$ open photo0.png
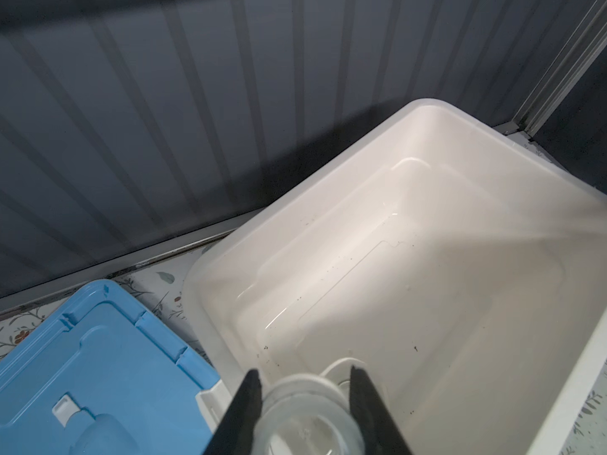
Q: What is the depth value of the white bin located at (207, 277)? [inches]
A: Approx. 8.7 inches.
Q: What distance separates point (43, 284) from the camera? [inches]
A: Approx. 16.5 inches.
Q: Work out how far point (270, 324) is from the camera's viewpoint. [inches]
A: Approx. 14.3 inches.
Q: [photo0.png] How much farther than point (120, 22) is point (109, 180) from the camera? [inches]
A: Approx. 4.3 inches.
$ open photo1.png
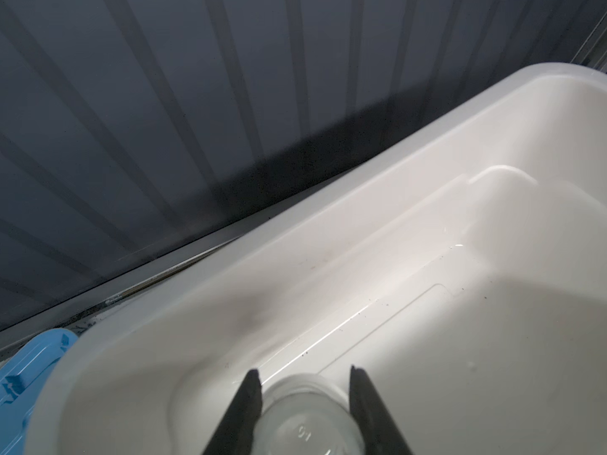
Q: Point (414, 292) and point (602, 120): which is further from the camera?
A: Point (414, 292).
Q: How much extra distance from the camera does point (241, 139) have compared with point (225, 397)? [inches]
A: Approx. 2.4 inches.
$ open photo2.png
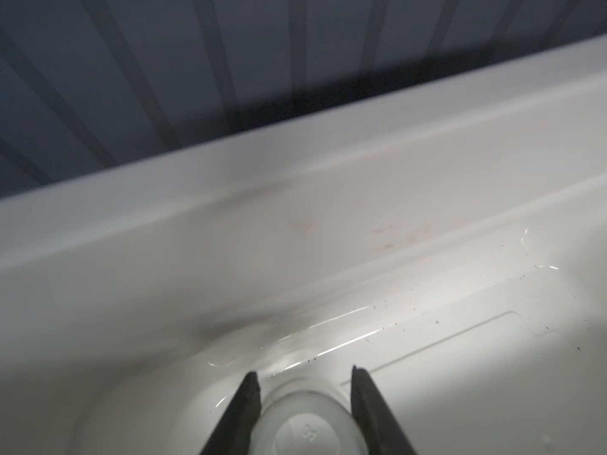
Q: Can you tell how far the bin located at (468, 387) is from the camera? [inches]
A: Approx. 7.4 inches.
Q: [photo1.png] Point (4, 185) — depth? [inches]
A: Approx. 8.6 inches.
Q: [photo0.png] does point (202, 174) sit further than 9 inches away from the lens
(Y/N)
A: Y.
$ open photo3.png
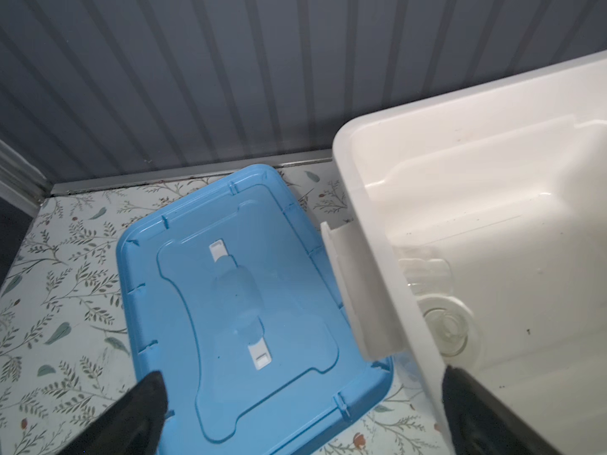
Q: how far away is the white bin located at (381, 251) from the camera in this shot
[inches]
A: Approx. 6.8 inches.
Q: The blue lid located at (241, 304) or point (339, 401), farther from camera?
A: The blue lid located at (241, 304).
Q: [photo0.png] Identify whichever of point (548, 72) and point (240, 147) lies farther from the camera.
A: Point (548, 72).
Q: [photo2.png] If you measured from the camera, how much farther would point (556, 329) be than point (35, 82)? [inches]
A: Approx. 1.0 inches.
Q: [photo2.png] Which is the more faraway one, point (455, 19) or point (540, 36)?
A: Point (540, 36).
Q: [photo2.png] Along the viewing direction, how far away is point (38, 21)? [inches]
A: Approx. 5.9 inches.
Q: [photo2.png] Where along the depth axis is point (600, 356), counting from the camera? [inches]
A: Approx. 7.7 inches.
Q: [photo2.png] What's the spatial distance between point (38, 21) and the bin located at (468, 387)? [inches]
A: Approx. 12.7 inches.
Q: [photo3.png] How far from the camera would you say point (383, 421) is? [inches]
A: Approx. 10.9 inches.
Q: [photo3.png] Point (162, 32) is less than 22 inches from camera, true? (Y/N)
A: Y.
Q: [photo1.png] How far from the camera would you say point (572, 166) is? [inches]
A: Approx. 6.8 inches.
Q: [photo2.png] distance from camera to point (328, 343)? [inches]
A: Approx. 7.7 inches.
